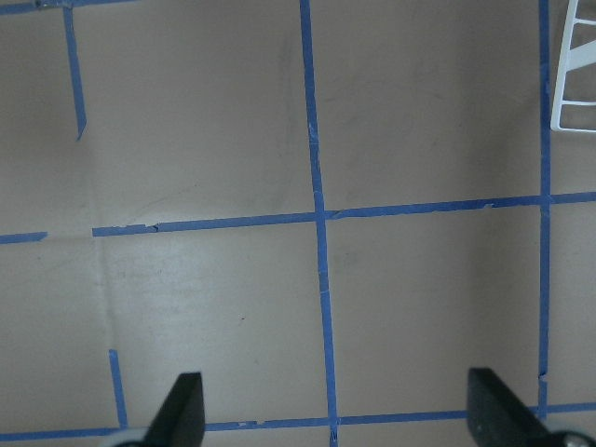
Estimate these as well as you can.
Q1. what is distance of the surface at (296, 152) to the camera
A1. 17.9 inches

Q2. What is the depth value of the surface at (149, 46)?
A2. 17.5 inches

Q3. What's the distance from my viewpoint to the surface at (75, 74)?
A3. 17.7 inches

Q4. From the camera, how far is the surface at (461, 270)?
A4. 18.4 inches

